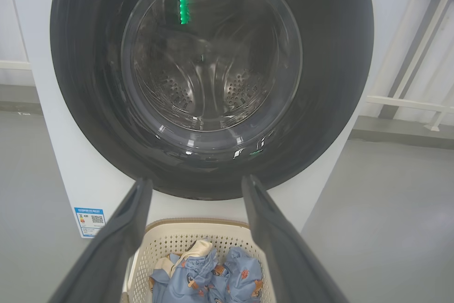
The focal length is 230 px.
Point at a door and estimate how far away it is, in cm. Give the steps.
Pixel: (92, 86)
Endpoints: (59, 90), (362, 90)
Size in pixels = 362 - 59 = 303 px
Real size ≈ 46.2 cm
Distance from the camera = focal length × real size / size in pixels = 230 × 46.2 / 303 = 35.1 cm
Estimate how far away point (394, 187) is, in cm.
90.1
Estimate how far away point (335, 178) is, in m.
0.912
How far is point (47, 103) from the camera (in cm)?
38.0
